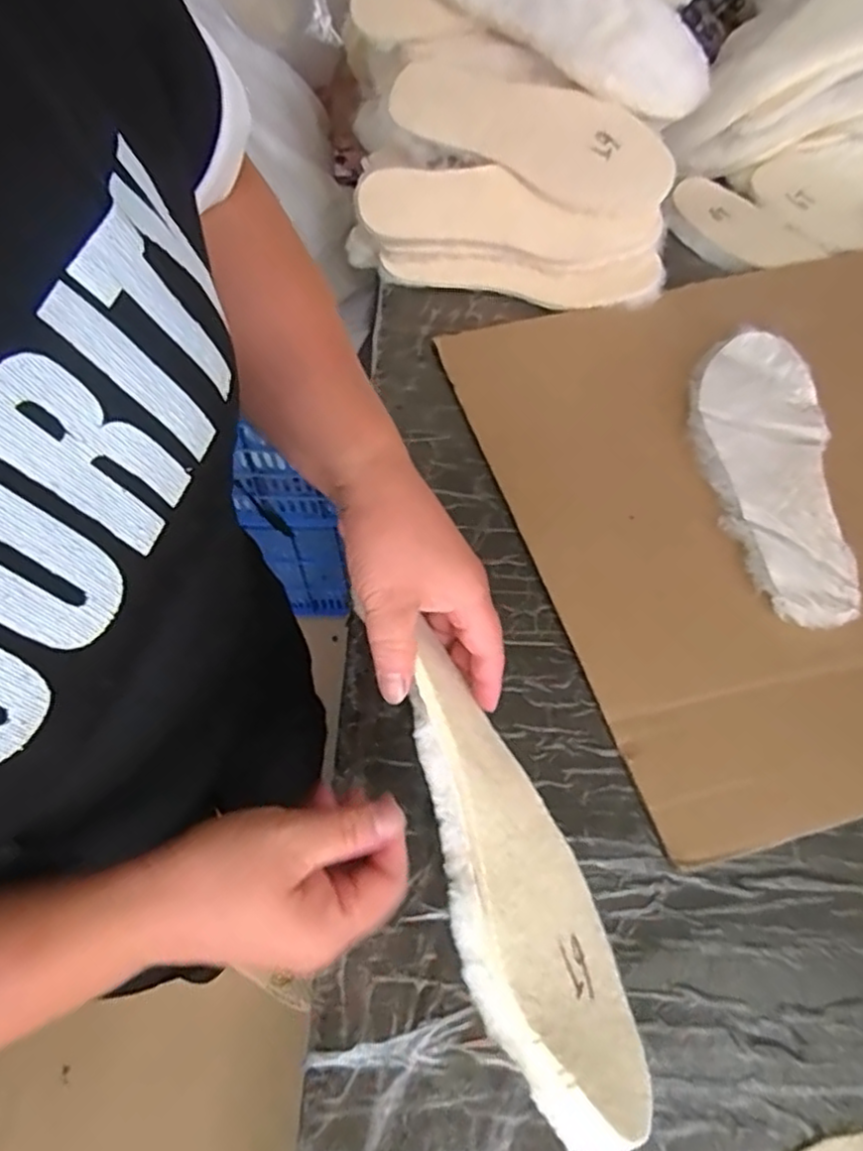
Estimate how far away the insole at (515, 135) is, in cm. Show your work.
Endpoints: (396, 79), (671, 188)
Physical size ≈ 27.8 cm
Apparent size = sqrt((671 - 396)^2 + (188 - 79)^2) = 296 px
Focal length ≈ 680 px
Distance from the camera = focal length * physical size / apparent size = 680 * 27.8 / 296 = 63.9 cm
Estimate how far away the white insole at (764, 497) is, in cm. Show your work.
Endpoints: (734, 334), (827, 629)
Physical size ≈ 24.3 cm
Apparent size = sqrt((827 - 734)^2 + (629 - 334)^2) = 309 px
Distance from the camera = focal length * physical size / apparent size = 680 * 24.3 / 309 = 53.5 cm
